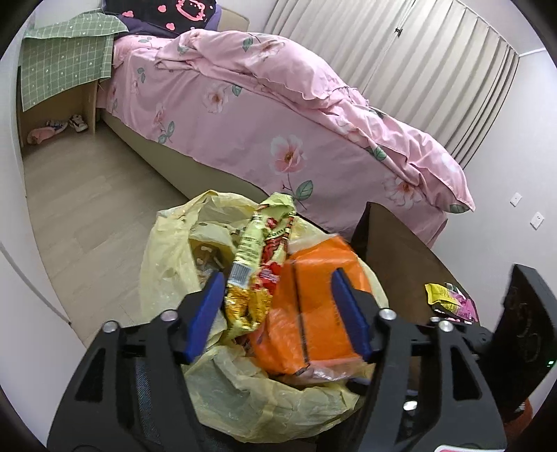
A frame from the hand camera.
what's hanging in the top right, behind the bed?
It's a light-coloured, pleated curtain.
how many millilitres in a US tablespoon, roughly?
A US tablespoon is about 14.8 millilitres.
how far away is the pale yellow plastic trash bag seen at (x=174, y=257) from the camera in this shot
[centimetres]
14.5
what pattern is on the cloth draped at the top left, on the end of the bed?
a fine check or grid
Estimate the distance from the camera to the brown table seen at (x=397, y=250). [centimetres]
32.4
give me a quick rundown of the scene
The view looks down into a lined trash bin with wrappers inside, with the dark gripper fingers in front of it. Behind it is a bed with floral bedding, next to a dark brown surface. Light curtains hang at the back and there's a white wall on the right.
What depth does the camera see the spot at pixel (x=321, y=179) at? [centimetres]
54.9
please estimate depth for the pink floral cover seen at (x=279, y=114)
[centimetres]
51.9
